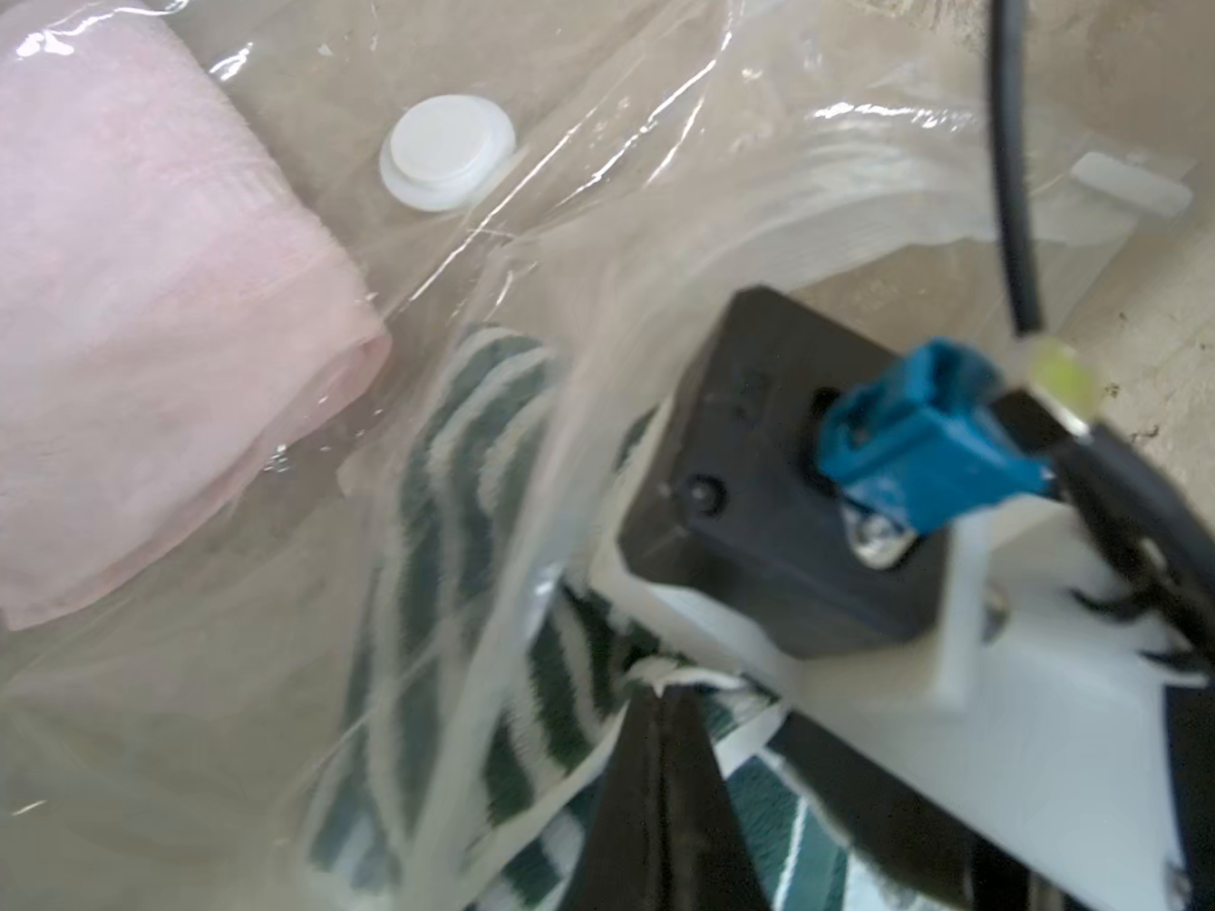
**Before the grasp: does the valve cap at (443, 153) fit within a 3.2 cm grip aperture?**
no

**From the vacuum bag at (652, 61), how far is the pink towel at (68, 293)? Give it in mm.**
252 mm

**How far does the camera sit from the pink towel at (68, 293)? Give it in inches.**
9.1 in

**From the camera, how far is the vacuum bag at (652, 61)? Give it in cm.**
28.5 cm

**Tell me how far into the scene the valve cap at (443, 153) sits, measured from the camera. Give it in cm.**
26.8 cm

